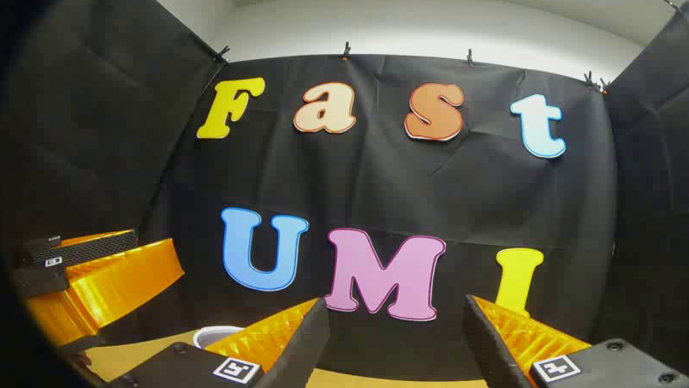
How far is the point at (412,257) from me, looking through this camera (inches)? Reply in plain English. The range from the camera to the point at (412,257) is 24.4 inches.
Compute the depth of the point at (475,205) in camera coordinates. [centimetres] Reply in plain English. The depth of the point at (475,205) is 61.0 centimetres.
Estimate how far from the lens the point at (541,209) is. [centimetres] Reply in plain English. Looking through the camera, the point at (541,209) is about 56.7 centimetres away.
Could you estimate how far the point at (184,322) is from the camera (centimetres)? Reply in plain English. In this image, the depth of the point at (184,322) is roughly 75.3 centimetres.
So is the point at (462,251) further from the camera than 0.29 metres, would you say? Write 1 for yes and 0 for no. 1
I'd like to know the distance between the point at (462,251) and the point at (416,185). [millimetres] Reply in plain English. A string stretched from the point at (462,251) to the point at (416,185) would measure 209 millimetres.
